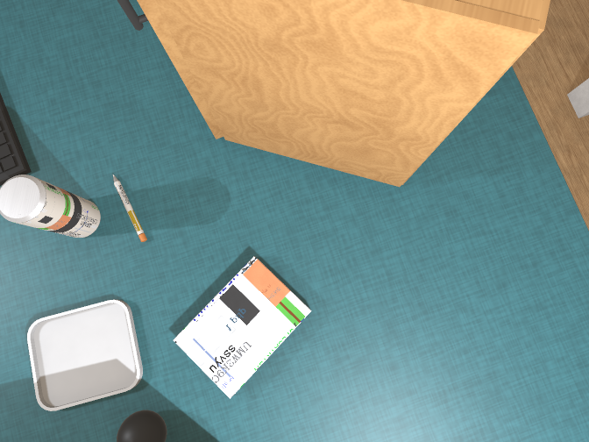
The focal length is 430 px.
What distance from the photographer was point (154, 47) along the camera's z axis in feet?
2.086

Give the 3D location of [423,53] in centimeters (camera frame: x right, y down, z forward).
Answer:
(8.8, -11.4, 28.9)

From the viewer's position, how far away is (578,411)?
21.20 inches

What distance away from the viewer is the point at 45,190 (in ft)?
1.534

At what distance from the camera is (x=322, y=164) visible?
23.33 inches

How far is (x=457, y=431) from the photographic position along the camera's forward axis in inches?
21.19

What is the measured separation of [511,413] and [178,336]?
1.427 ft

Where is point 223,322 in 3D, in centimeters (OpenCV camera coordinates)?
(-8.9, 12.9, 54.6)

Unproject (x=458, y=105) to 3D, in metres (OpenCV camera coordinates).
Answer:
(0.132, -0.093, 0.341)

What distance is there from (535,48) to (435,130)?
1.365 meters

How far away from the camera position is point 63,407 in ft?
1.784

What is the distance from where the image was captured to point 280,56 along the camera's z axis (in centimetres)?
34.6

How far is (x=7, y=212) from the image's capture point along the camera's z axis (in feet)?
1.510

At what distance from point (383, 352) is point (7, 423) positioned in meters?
0.489

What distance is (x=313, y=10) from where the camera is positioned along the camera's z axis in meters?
0.278

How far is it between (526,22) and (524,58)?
1439mm

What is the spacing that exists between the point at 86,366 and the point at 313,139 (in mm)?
410
